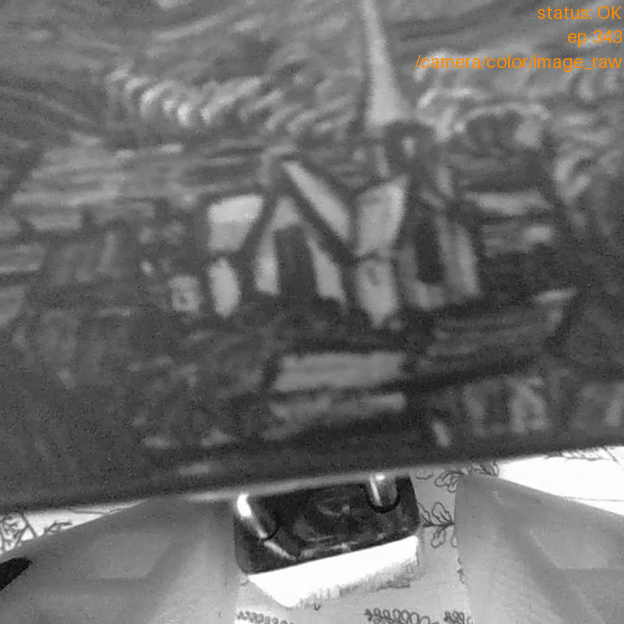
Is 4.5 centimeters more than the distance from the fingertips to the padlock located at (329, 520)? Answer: Yes.
